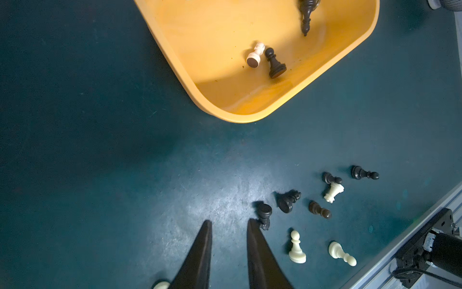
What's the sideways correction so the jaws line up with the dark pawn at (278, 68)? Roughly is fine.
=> right by 6 centimeters
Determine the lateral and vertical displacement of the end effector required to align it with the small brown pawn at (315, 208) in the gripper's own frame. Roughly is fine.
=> right by 12 centimeters, down by 9 centimeters
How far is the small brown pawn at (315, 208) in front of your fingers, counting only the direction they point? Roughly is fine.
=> 10 centimeters
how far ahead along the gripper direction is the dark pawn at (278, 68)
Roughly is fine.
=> 14 centimeters
